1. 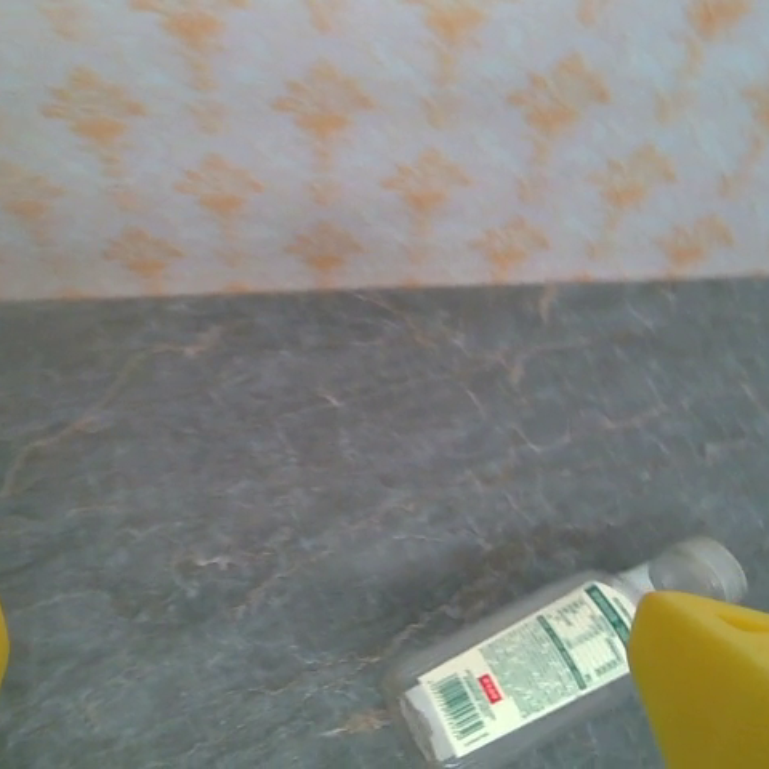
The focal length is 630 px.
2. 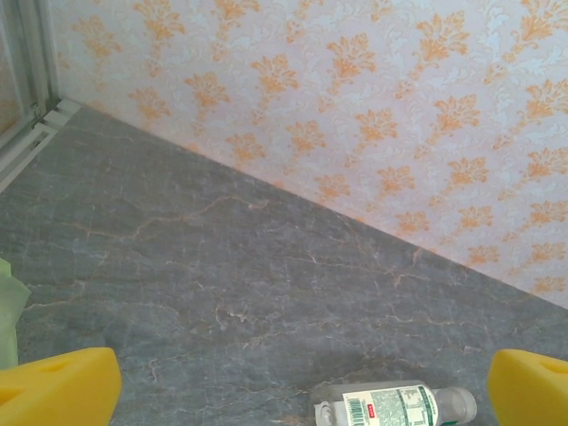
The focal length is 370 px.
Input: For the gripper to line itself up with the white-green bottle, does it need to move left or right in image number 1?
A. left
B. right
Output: B
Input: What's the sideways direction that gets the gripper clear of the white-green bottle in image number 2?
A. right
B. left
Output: B
